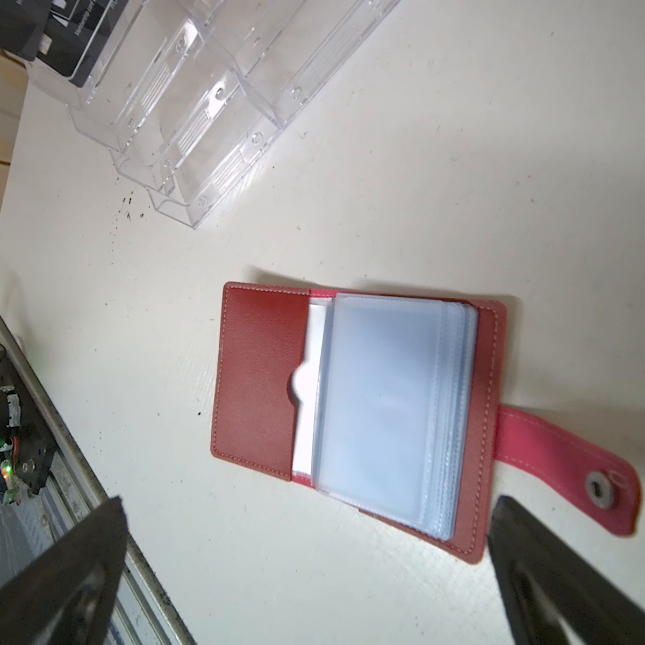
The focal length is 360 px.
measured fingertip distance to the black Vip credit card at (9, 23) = 31.1 centimeters.
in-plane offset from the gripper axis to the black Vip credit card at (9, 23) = 18.3 centimeters to the left; 13.9 centimeters up.
